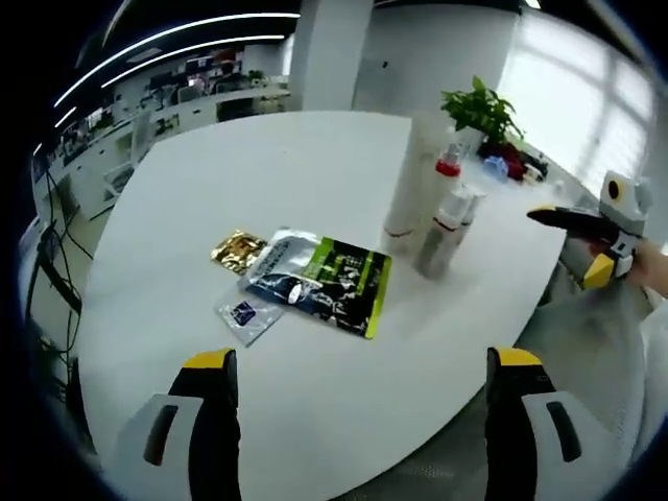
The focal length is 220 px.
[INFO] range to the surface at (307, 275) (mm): 249
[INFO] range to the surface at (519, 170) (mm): 723
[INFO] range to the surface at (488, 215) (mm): 443
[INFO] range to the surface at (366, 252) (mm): 290
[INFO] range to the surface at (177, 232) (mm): 262
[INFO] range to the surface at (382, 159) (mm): 543
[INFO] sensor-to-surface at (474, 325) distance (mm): 238
